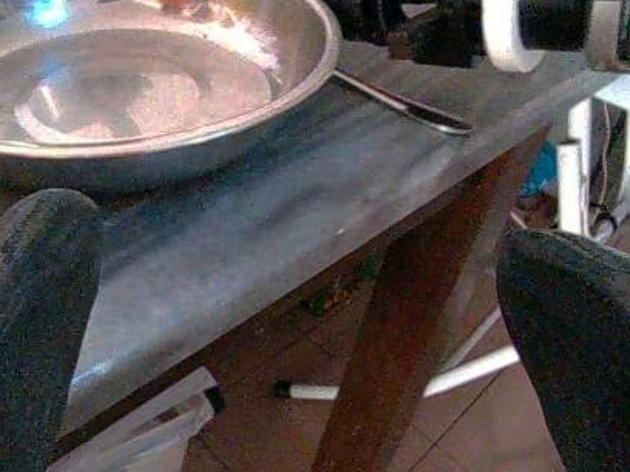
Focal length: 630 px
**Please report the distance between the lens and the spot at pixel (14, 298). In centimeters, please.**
The spot at pixel (14, 298) sits about 6.7 cm away.

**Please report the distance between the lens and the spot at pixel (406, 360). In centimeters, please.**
The spot at pixel (406, 360) sits about 56.0 cm away.

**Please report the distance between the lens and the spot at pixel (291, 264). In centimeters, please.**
The spot at pixel (291, 264) sits about 19.0 cm away.

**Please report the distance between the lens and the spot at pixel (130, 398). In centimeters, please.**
The spot at pixel (130, 398) sits about 16.0 cm away.

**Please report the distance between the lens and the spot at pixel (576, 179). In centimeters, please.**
The spot at pixel (576, 179) sits about 76.1 cm away.

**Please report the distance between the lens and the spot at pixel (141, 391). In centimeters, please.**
The spot at pixel (141, 391) sits about 16.1 cm away.

